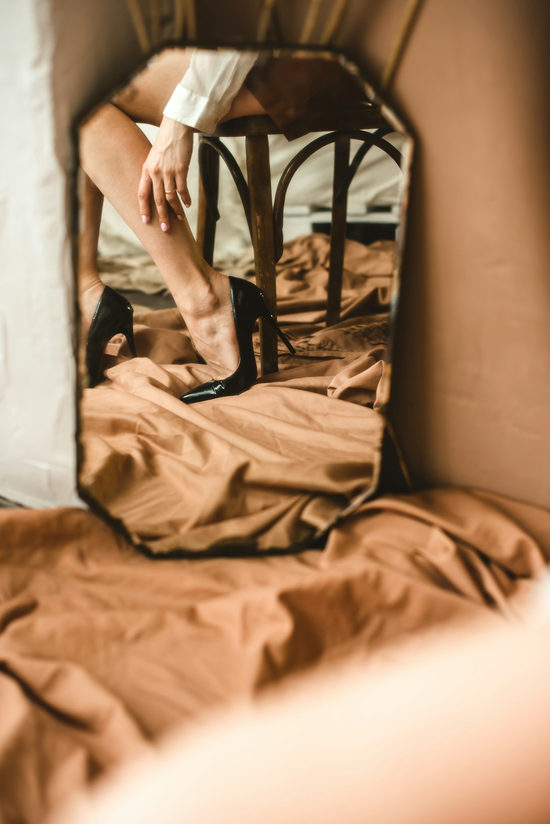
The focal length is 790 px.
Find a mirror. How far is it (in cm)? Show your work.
Pixel: (210, 312)
Endpoints: (218, 551), (255, 53)
Apparent size = √((255 - 218)² + (551 - 53)²) = 499 px
Actual size ≈ 51.0 cm
Distance from the camera = focal length × actual size / apparent size = 790 × 51.0 / 499 = 80.7 cm
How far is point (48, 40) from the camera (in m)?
0.525
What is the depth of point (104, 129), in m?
0.745
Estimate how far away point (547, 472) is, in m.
0.598
